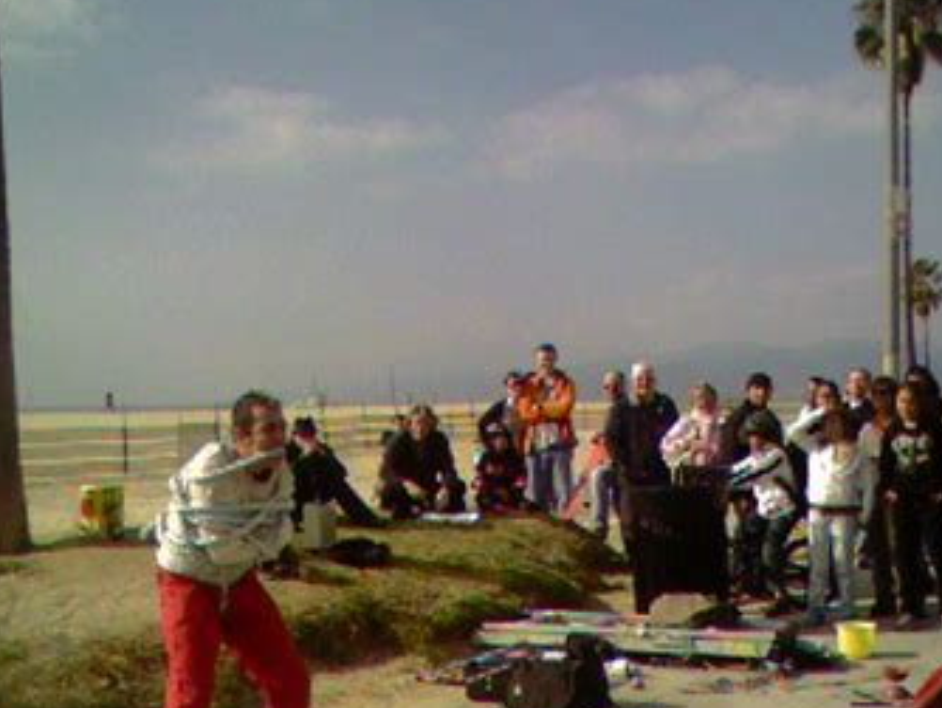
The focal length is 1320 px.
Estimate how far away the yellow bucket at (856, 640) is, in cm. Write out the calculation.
Edges: (835, 640), (876, 640)
True size ≈ 27.4 cm
Size in the image = 876 − 835 = 41 px
Distance = focal length × true size / size in the image = 1320 × 27.4 / 41 = 882.1 cm
